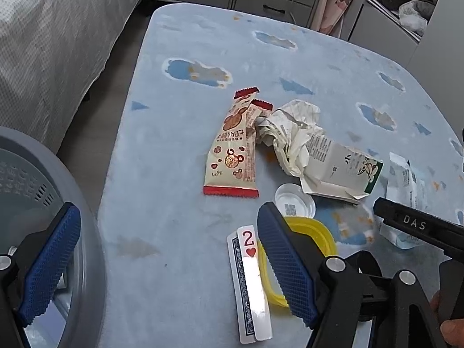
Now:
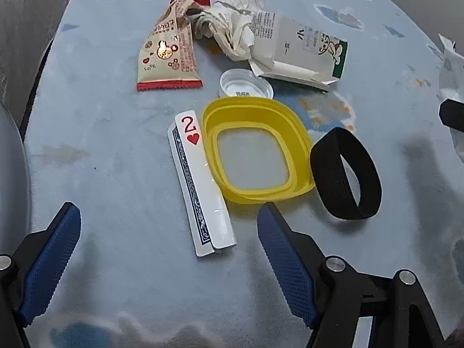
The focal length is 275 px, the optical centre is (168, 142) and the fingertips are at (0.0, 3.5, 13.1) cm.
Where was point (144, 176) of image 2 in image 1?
[205, 277]
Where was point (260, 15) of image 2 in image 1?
[317, 138]
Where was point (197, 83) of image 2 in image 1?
[254, 193]
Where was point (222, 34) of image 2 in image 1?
[282, 149]
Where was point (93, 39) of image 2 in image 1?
[162, 127]
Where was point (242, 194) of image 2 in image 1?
[280, 299]
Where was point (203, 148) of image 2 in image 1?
[257, 261]
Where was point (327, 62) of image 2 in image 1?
[363, 180]
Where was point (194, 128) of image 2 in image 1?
[252, 243]
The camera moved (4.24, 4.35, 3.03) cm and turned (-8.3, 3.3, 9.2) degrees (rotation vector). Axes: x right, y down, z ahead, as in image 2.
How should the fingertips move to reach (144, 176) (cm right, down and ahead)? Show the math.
In image 1: (205, 277)
Lens distortion: too large to triangulate
Depth ≈ 15.7 cm
Right of the camera = (x − centre x) × depth ÷ focal length = (144 − 168) × 15.7 ÷ 275 = -1.4 cm
Down from the camera = (y − centre y) × depth ÷ focal length = (176 − 142) × 15.7 ÷ 275 = 1.9 cm
Offset = (right, down, depth) − fingertips = (-1.4, 1.9, 15.7) − (0.0, 3.5, 13.1) = (-1.4, -1.6, 2.6) cm
If I closed now, would that point be between the fingertips? no
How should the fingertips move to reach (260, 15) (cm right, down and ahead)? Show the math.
In image 1: (317, 138)
Lens distortion: too large to triangulate
Depth ≈ 18.6 cm
Right of the camera ≈ 7.0 cm
Down from the camera ≈ -9.7 cm
Offset = (right, down, depth) − fingertips = (7.0, -9.7, 18.6) − (0.0, 3.5, 13.1) = (7.0, -13.2, 5.5) cm
If I closed now, would that point be between the fingertips? no
